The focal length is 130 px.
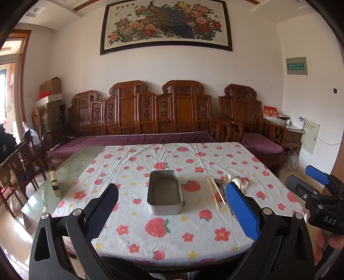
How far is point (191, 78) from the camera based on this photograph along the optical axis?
1.51 m

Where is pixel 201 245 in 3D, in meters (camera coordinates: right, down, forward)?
(0.087, 0.290, 0.301)

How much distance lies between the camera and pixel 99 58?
1.34 meters

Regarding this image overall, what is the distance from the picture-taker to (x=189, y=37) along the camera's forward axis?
126.5cm

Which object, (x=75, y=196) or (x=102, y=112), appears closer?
(x=75, y=196)

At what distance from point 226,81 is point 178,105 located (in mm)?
740

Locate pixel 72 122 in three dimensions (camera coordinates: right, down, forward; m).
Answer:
(-1.516, -0.361, 1.571)

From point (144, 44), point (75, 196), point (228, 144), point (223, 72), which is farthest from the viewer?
point (223, 72)

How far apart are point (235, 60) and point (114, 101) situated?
1.74 meters

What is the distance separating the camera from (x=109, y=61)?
1.37 metres

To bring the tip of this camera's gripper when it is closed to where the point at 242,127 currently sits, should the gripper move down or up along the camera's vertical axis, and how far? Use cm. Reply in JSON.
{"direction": "up", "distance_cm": 20.4}

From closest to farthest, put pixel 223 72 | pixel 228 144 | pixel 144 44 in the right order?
1. pixel 228 144
2. pixel 144 44
3. pixel 223 72

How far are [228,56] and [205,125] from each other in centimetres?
105.5

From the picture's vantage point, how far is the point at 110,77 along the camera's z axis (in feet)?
4.80

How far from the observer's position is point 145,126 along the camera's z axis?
5.241ft

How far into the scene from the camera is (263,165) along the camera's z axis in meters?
0.68

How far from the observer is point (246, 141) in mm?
1239

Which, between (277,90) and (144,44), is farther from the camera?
(277,90)

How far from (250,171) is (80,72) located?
7.602 ft

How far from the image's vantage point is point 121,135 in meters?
1.55

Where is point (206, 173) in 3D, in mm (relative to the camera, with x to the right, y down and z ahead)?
(178, 135, 646)

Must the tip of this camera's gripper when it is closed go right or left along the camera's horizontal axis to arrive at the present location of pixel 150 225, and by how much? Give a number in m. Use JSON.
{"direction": "left", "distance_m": 0.070}

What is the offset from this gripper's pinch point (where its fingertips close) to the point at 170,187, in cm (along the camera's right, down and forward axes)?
(-0.3, 14.2, 42.6)

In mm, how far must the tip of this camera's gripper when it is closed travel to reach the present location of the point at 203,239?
327

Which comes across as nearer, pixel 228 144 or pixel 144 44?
pixel 228 144

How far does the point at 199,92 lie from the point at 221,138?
665 mm

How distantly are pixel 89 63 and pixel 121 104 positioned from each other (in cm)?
87.5
